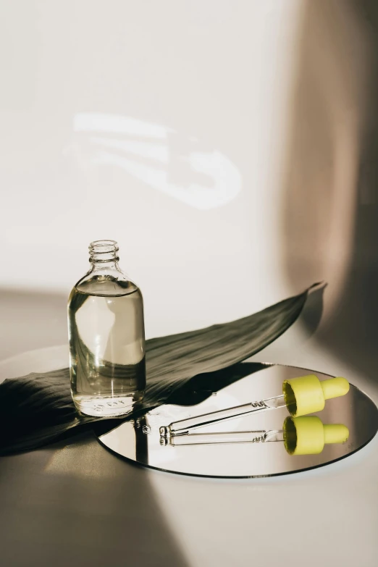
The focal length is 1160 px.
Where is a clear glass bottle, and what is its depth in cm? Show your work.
Position in the image: (106, 337)
Edge pixels: (104, 240), (107, 414)
Size in pixels = sqrt((107 - 104)^2 + (414 - 240)^2) = 174 px
Real size: about 10.8 cm
Depth = focal length * real size / size in pixels = 1160 * 10.8 / 174 = 72.0 cm
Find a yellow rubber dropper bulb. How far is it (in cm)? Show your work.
Position in the image: (311, 393)
Edge pixels: (284, 400), (348, 384)
Size in pixels = sqrt((348 - 284)^2 + (400 - 384)^2) = 66 px
Real size: about 4.0 cm
Depth = focal length * real size / size in pixels = 1160 * 4.0 / 66 = 70.3 cm
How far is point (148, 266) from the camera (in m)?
1.08
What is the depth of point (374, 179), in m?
1.07
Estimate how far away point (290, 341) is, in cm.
92.9
